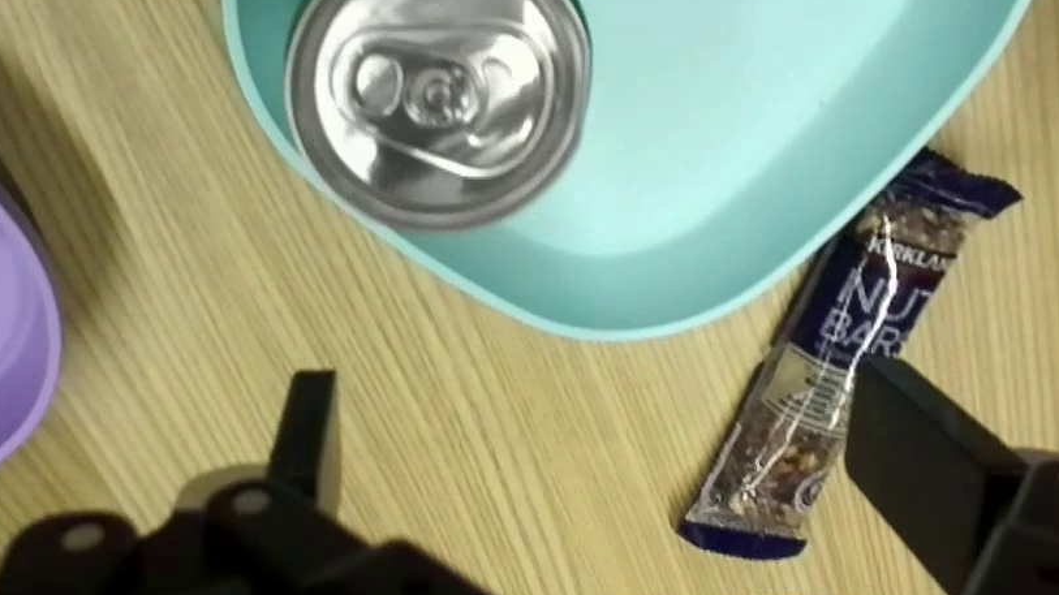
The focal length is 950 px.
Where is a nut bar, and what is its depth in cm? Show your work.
Location: (805, 410)
Edge pixels: (716, 552), (955, 166)
Size in the image = sqrt((955 - 716)^2 + (552 - 166)^2) = 454 px
Actual size: about 15.8 cm
Distance from the camera = focal length * actual size / size in the image = 950 * 15.8 / 454 = 33.1 cm
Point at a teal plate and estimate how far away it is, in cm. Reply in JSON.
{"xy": [745, 268], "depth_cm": 28.3}
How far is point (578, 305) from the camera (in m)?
0.29
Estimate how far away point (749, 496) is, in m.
0.33
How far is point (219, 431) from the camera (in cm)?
32.7
